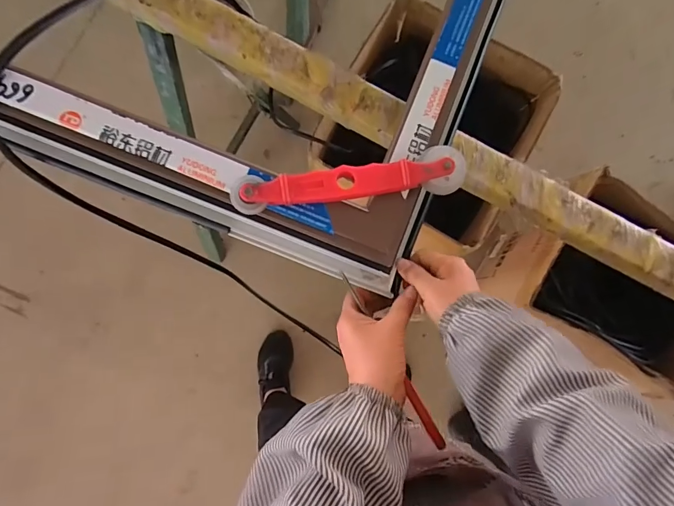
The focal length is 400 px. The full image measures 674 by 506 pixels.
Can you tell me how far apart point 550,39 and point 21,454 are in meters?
2.434

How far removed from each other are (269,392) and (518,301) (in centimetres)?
69.1

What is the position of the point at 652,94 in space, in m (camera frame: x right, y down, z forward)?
(1.142, -0.571, 1.408)

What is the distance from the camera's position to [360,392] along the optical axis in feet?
1.084

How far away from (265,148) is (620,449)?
1.186 metres

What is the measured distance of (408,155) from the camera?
1.185ft

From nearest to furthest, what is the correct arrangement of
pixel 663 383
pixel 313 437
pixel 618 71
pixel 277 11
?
pixel 313 437, pixel 663 383, pixel 277 11, pixel 618 71

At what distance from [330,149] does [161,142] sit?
0.684 m

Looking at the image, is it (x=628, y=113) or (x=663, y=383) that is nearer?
(x=663, y=383)

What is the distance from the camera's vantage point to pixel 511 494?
34.4 centimetres

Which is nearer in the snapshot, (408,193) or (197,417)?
(408,193)

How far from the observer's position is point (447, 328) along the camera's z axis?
0.344 m

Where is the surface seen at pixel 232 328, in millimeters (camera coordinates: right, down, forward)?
(-348, 253, 1345)

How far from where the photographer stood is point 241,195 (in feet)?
1.094

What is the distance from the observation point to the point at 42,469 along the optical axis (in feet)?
5.208

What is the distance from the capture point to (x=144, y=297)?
4.191 feet

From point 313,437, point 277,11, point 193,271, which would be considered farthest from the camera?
point 193,271

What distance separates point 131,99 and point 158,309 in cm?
82.1

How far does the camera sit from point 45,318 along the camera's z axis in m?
1.259

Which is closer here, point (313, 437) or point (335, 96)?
point (313, 437)

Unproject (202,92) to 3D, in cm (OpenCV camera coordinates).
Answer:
(-44.0, -52.5, 133.2)

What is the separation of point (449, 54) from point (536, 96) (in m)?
0.803

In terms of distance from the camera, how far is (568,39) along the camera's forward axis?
144.5 centimetres
